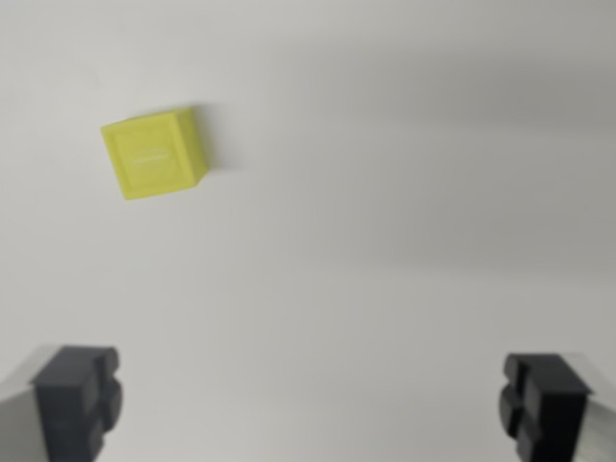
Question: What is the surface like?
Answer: It is a plain, smooth, pale grey surface.

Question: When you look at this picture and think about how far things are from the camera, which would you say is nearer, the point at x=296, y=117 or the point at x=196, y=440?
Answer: The point at x=296, y=117

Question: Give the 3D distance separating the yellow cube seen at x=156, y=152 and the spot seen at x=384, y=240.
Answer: 20.4 cm

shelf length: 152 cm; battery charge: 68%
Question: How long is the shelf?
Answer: The shelf is 152 cm long.

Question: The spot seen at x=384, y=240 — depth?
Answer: 43.3 cm

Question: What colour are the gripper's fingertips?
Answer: Black or dark grey

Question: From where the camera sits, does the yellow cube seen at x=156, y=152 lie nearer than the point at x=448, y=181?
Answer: Yep

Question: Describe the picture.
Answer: A small yellow cube sits on a plain pale surface, with two dark gripper fingertips at the lower corners.

